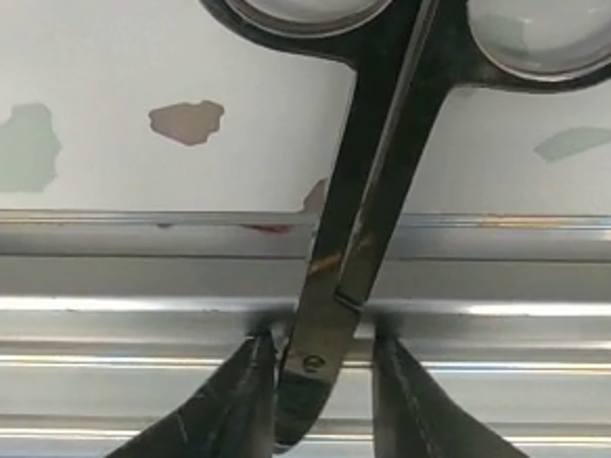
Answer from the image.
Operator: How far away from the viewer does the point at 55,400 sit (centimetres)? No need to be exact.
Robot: 16 cm
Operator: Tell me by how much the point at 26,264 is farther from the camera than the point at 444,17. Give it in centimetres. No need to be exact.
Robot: 4 cm
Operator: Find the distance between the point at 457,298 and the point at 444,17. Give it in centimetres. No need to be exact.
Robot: 6 cm
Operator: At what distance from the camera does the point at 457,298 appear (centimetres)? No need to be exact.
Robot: 13 cm
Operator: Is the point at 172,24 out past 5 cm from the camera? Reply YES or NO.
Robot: YES
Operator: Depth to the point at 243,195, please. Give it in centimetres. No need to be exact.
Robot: 12 cm
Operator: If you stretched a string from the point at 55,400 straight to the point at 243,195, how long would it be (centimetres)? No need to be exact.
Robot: 7 cm
